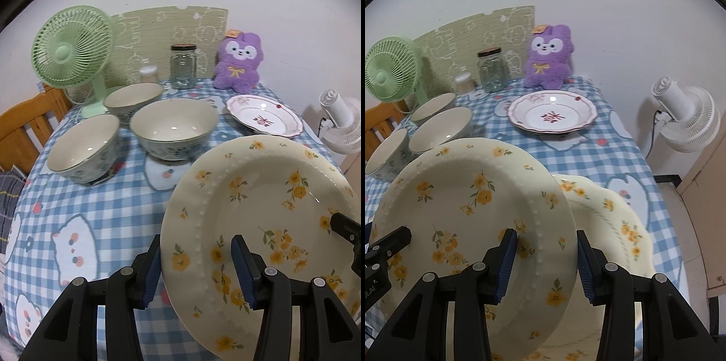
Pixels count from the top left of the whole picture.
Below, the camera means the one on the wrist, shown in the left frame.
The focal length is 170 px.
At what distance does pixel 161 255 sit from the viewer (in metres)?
0.099

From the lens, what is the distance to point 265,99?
1.184ft

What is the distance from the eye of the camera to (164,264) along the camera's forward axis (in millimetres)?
95

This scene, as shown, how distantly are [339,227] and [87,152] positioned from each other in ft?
1.179

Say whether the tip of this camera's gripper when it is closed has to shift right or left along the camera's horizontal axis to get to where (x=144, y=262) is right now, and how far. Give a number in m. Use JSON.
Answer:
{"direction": "left", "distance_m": 0.034}

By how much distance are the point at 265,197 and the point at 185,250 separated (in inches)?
3.58

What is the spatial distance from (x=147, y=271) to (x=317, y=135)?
0.775 metres

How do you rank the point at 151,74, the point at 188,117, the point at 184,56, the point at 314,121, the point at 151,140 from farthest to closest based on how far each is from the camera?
the point at 314,121, the point at 151,74, the point at 184,56, the point at 188,117, the point at 151,140

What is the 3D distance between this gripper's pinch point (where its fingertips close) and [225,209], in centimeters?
3.2

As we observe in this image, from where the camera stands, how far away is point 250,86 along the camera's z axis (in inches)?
16.74

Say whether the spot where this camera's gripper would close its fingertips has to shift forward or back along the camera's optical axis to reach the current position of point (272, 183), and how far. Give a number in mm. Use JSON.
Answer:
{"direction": "forward", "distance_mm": 19}

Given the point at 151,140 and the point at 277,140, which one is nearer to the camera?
the point at 277,140

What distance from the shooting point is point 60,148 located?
0.227m

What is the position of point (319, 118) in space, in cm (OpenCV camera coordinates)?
(71.7, -35.2, 63.5)

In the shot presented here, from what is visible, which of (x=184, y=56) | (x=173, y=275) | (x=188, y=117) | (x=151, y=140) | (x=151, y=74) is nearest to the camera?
(x=173, y=275)

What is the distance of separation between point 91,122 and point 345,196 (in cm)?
36.8

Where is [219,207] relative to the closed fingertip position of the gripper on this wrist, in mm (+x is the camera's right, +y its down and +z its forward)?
(17, -24, 1)

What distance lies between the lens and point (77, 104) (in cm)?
48.9

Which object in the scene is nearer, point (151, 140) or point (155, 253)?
point (155, 253)

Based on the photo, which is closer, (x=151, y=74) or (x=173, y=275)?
(x=173, y=275)

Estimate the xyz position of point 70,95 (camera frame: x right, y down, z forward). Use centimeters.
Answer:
(-42.1, -32.6, 48.7)

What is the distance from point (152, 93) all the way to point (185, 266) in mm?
353

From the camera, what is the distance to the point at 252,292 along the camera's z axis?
6.2 cm

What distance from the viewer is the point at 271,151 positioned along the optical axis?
142 mm

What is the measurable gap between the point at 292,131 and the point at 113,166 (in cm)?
35.3

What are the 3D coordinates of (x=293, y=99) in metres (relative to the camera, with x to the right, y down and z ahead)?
(0.483, -0.374, 0.569)

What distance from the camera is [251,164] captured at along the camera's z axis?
0.455 feet
